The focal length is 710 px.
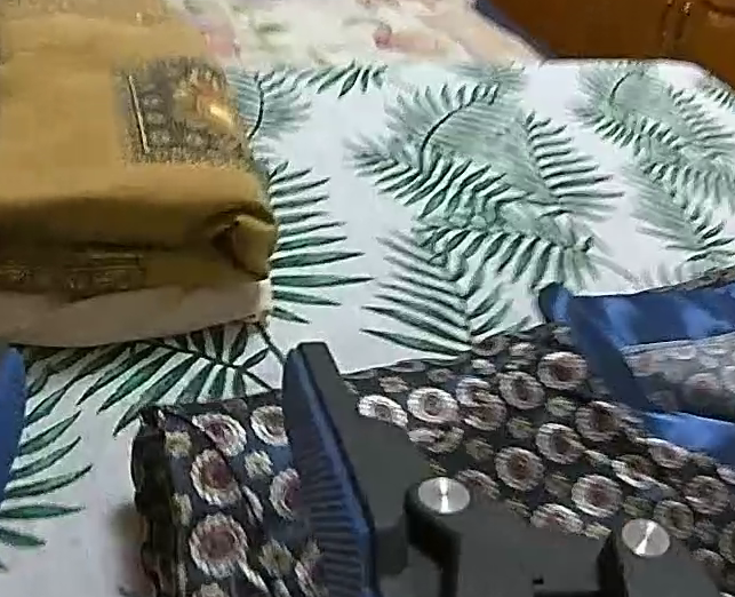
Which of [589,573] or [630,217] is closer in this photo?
[589,573]

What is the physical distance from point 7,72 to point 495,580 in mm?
314

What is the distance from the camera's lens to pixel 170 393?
25.0cm

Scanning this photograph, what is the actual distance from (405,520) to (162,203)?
0.182 m

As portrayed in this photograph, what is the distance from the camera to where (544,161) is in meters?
0.429

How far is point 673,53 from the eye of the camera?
1.528m

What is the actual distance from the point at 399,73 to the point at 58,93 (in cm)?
26.8

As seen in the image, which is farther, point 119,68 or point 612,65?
point 612,65

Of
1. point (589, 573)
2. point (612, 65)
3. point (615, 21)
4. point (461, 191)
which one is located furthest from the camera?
point (615, 21)

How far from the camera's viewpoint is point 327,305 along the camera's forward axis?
304 millimetres

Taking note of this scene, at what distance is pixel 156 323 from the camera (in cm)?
26.1

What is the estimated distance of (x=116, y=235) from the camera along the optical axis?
23.8 centimetres

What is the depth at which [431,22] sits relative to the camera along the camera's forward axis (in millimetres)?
1334

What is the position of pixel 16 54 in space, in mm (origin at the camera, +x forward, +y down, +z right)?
(298, -119, -169)

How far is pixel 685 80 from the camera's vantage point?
1.968ft

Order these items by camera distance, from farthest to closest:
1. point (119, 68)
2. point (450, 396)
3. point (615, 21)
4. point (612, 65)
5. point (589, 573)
point (615, 21)
point (612, 65)
point (119, 68)
point (450, 396)
point (589, 573)

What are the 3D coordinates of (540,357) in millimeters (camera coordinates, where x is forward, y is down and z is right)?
(260, 23, 66)

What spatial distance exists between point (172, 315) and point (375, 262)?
107mm

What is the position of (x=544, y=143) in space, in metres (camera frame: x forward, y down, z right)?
(0.447, -0.095, 0.120)

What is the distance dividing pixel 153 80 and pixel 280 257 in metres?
0.100

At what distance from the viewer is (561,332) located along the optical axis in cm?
27.3

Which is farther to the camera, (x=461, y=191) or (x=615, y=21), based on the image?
(x=615, y=21)

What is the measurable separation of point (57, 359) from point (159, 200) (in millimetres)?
75
